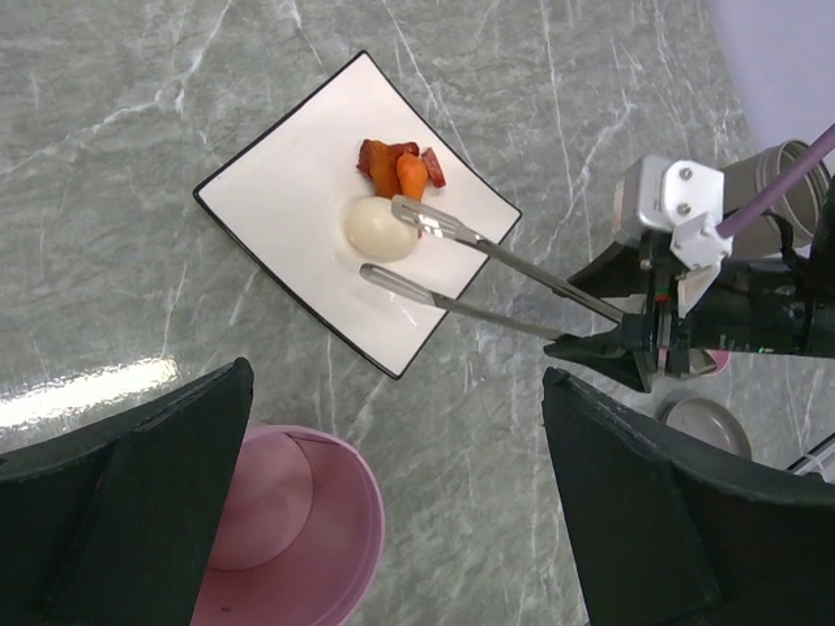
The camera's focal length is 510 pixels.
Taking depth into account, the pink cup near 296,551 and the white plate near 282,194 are 271 millimetres apart.
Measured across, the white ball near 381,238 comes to 40 millimetres.
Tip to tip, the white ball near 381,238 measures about 61 millimetres.
